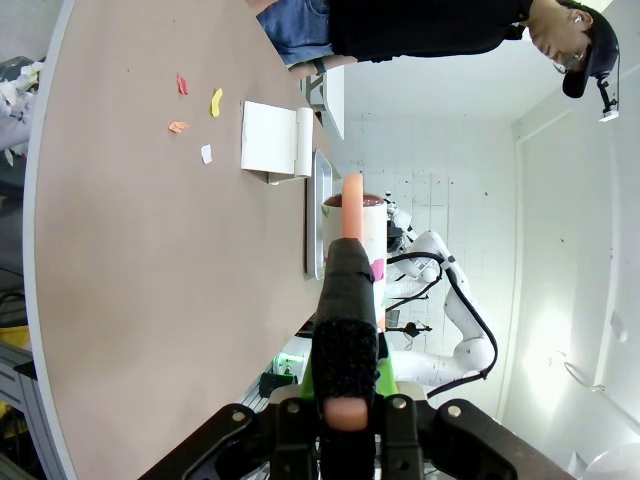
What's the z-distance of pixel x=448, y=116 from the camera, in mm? roughly 3926 millimetres
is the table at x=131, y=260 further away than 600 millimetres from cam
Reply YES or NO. NO
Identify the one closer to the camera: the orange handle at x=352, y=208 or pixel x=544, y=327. the orange handle at x=352, y=208
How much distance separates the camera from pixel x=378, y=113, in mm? roughly 4162 millimetres
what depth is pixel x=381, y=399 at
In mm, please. roughly 103 millimetres
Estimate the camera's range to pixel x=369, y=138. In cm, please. roughly 419.1 centimetres
